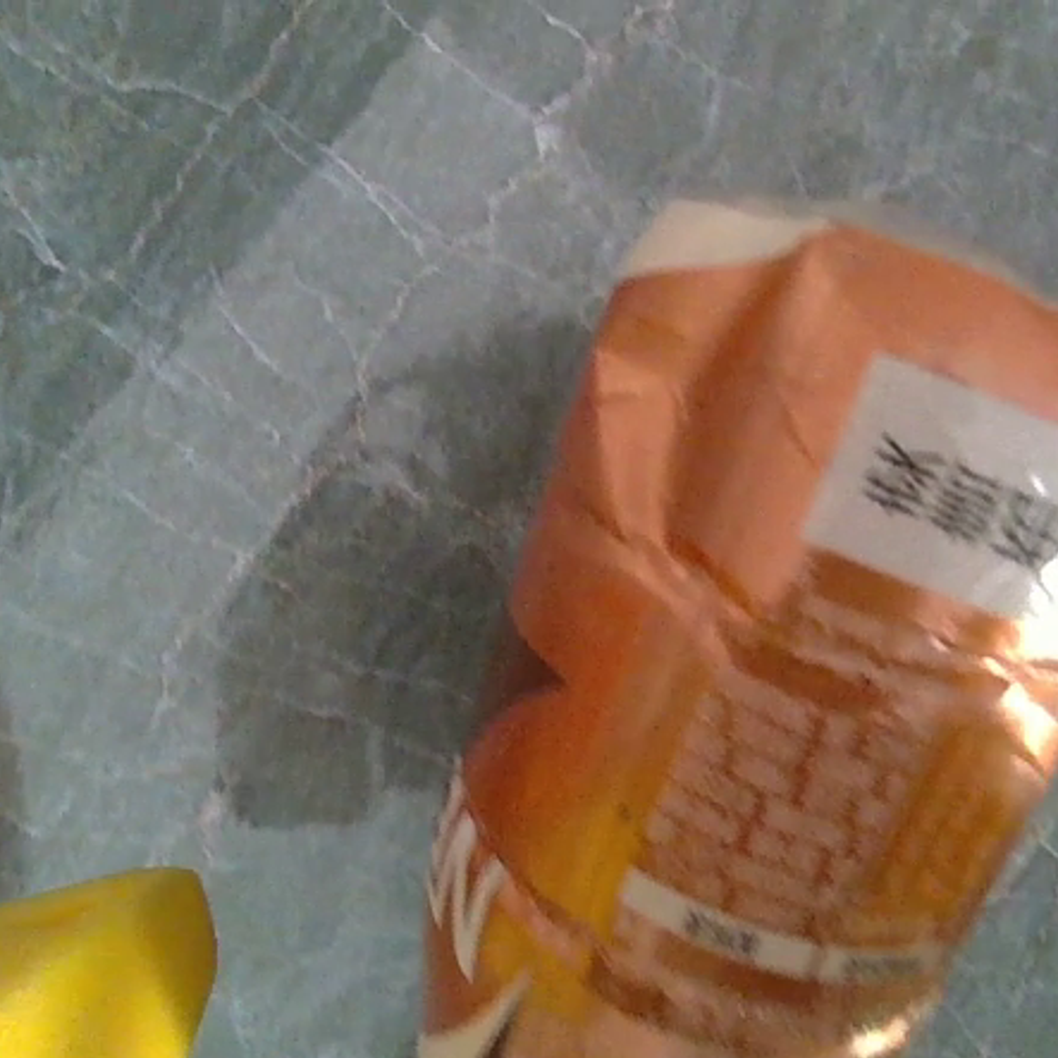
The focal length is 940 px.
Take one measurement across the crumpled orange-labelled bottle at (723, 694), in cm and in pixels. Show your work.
Real size ≈ 4.9 cm
Edges: (512, 600), (1022, 827)
Apparent size = √((1022 − 512)² + (827 − 600)²) = 558 px
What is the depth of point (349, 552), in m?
0.124
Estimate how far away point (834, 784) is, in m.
0.070
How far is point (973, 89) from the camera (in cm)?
12.3
